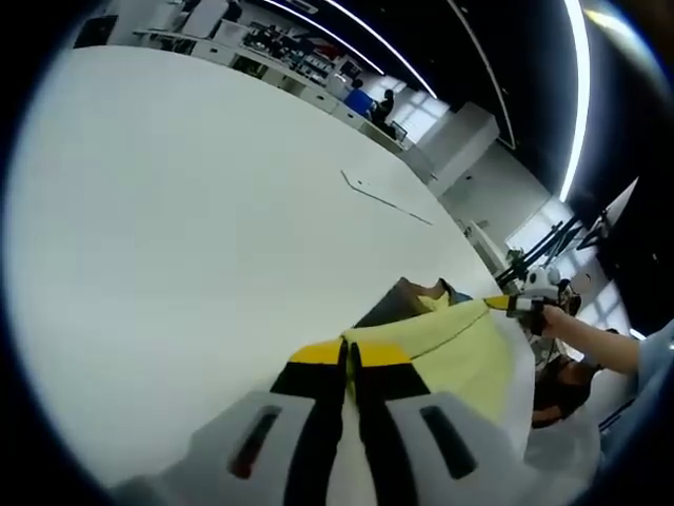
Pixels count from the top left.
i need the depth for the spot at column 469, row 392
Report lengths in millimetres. 181 millimetres.
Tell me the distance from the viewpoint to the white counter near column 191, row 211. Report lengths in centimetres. 13.5 centimetres.
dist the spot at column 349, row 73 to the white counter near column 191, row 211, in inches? 209.7 inches.
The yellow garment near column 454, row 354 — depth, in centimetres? 20.8 centimetres.
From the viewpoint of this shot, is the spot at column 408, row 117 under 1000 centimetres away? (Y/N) Y.
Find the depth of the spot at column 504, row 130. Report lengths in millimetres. 3272 millimetres.
